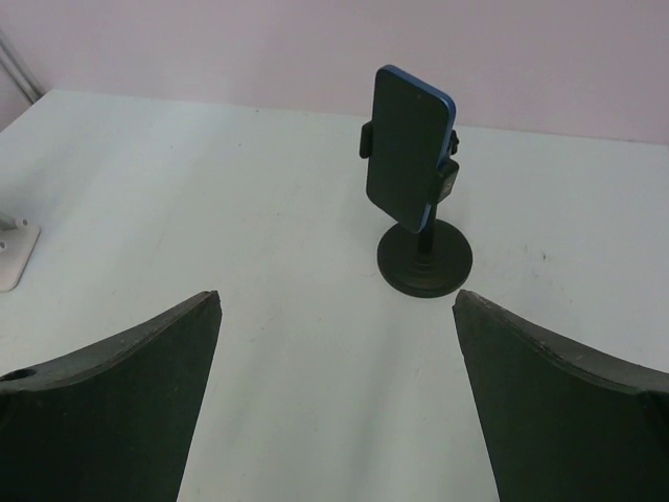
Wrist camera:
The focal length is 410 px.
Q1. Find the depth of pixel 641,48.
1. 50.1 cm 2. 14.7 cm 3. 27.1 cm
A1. 1.

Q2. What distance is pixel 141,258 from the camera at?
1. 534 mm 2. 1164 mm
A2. 1.

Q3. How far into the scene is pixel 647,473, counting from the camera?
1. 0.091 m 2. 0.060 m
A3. 2.

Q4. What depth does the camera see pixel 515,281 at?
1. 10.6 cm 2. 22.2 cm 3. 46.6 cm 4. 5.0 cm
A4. 3.

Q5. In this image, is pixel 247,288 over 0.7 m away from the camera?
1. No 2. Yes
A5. 1.

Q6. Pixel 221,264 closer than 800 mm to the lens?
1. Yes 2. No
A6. 1.

